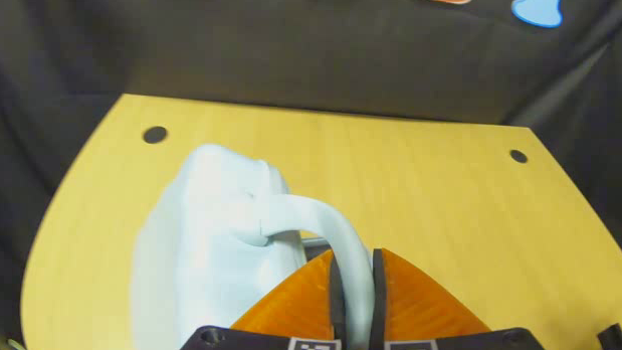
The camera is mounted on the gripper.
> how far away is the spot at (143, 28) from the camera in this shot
Roughly 51.0 centimeters.
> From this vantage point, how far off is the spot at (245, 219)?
The camera is 17.0 centimeters from the spot at (245, 219).
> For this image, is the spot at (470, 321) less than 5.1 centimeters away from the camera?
No.
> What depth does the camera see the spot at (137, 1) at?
The camera is 46.0 centimeters from the spot at (137, 1).
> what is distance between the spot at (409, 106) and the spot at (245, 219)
roughly 63.3 centimeters
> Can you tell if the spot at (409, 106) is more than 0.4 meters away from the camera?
Yes.
